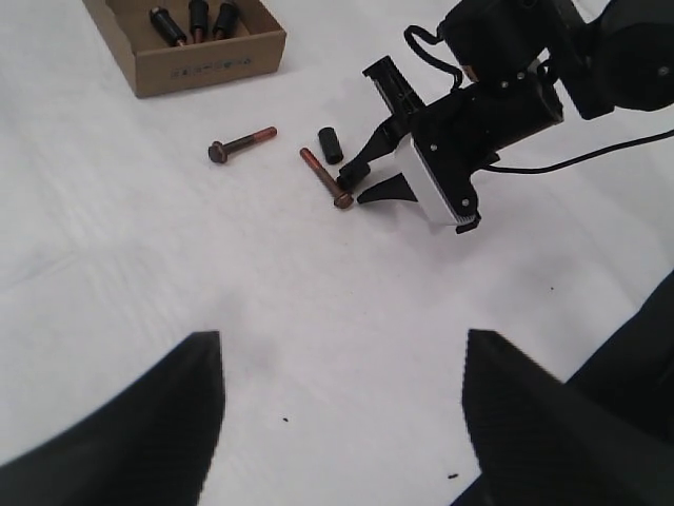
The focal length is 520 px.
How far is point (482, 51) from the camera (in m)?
0.345
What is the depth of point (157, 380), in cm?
9.2
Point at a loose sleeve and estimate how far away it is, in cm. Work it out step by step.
Pixel: (332, 143)
Opposite edges: (324, 127), (336, 163)
Span in pixels = √((336 − 324)² + (163 − 127)²) = 38 px
Physical span ≈ 3.9 cm
Depth = focal length × physical span / span in pixels = 520 × 3.9 / 38 = 53.4 cm
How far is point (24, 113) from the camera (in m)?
0.451
